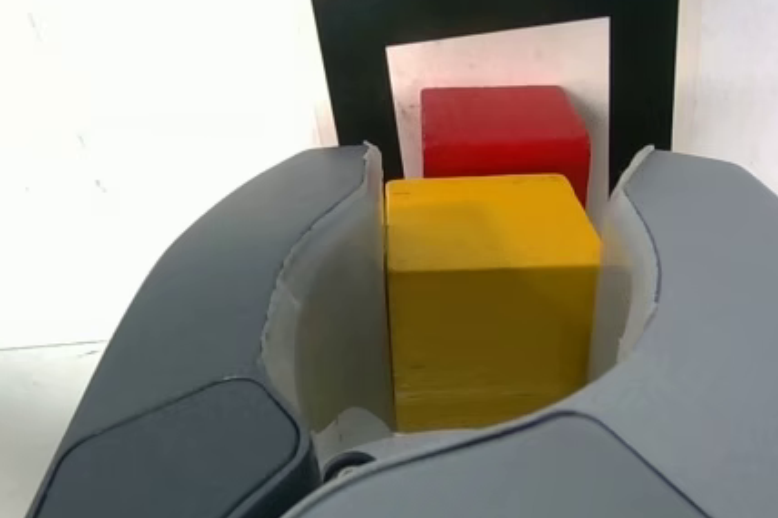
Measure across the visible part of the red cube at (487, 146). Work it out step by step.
Physical span ≈ 4.0 cm
Edge pixels: (422, 146), (591, 146)
Span in pixels = 591 - 422 = 169 px
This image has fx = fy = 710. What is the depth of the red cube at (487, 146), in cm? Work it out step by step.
Depth = focal length × physical span / span in pixels = 710 × 4.0 / 169 = 16.8 cm
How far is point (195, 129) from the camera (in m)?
0.213
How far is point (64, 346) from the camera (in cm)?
25.8
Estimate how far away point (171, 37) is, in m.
0.200
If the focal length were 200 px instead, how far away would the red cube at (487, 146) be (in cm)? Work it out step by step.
Depth = focal length × physical span / span in pixels = 200 × 4.0 / 169 = 4.7 cm
